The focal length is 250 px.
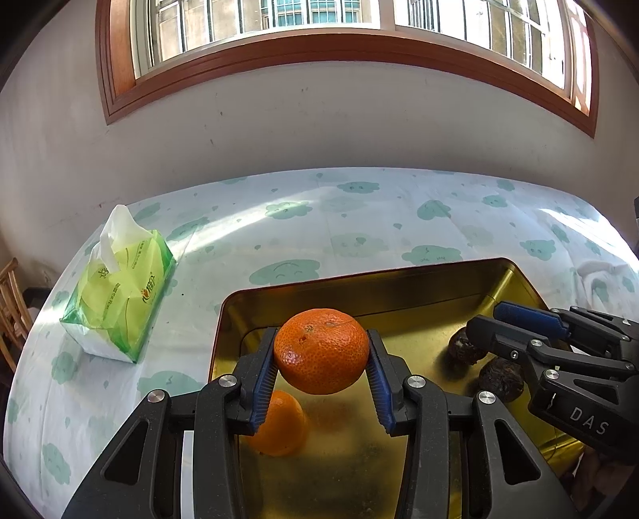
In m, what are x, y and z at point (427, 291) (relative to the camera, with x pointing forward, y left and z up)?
(0.187, -0.087, -0.017)

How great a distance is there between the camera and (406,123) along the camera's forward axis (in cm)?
45.5

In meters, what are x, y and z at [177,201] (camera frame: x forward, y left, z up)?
(0.384, 0.264, 0.126)

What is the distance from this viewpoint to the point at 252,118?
0.456 meters

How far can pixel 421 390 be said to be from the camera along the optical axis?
0.236 feet

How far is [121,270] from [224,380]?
18.6cm

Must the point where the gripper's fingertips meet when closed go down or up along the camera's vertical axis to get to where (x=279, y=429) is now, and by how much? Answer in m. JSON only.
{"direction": "down", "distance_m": 0.051}

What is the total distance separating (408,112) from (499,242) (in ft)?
1.177

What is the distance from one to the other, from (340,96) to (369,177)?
0.215 meters

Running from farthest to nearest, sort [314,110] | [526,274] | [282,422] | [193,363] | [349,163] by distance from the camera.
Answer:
[349,163] → [314,110] → [526,274] → [193,363] → [282,422]

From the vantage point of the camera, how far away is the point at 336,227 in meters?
0.293

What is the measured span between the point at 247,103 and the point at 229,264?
0.404 m

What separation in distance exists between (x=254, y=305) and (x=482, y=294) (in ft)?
0.667

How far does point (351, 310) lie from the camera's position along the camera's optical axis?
0.190m

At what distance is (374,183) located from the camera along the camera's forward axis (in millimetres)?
380

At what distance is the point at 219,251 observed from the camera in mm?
272

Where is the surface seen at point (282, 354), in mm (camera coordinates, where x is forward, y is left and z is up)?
(93, 15, -33)

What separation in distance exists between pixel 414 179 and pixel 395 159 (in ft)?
0.519

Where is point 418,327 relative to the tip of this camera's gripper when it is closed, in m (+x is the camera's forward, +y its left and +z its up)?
(0.056, -0.080, -0.011)

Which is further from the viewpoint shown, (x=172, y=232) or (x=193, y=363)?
(x=172, y=232)

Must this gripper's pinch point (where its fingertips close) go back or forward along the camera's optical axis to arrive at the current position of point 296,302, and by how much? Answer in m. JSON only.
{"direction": "forward", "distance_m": 0.044}

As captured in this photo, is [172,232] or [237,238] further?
[172,232]

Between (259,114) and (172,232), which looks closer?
(172,232)

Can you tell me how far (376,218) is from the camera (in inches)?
11.94

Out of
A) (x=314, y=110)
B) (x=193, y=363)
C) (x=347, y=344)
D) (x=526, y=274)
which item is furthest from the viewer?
(x=314, y=110)

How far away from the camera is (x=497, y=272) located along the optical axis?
0.580 ft

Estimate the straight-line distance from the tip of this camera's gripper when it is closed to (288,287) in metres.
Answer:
0.045
